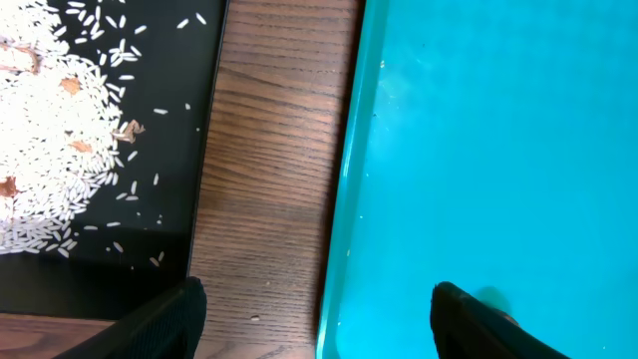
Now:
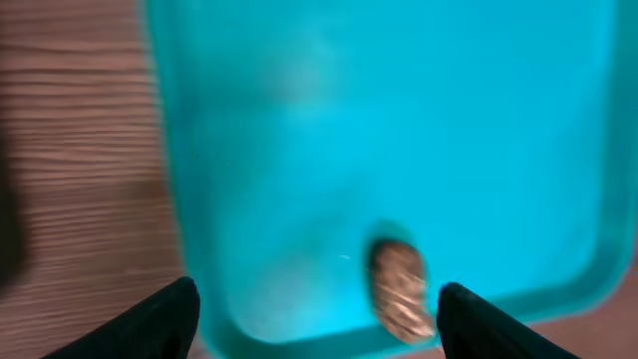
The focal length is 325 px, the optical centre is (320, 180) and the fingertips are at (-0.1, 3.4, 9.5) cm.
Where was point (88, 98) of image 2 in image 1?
[278, 125]
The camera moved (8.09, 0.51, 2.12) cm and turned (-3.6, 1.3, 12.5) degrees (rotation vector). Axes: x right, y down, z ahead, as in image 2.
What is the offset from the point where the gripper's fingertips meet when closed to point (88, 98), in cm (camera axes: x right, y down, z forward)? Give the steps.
Same point in image 1: (278, 125)
Lens distortion: small
Without the rotation = (278, 125) rotated by (3.6, -1.3, -12.5) degrees = (257, 115)
Disparity in x = 257 - 88 = 169 px
Pixels from centre = 257 - 320 = -63 px
Depth = (focal length * move right - pixels from centre * move ahead) / disparity = (325 * 8.09 - (-63) * 2.12) / 169 = (2629.25 - (-133.56)) / 169 = 2762.81 / 169 = 16.3 cm
Right of the camera ≈ -11.8 cm
Down from the camera ≈ -4.2 cm
From the fingertips = (right, down, depth) - fingertips = (-11.8, -4.2, 16.3) - (-0.1, 3.4, 9.5) = (-11.7, -7.6, 6.8) cm
Between the fingers? no
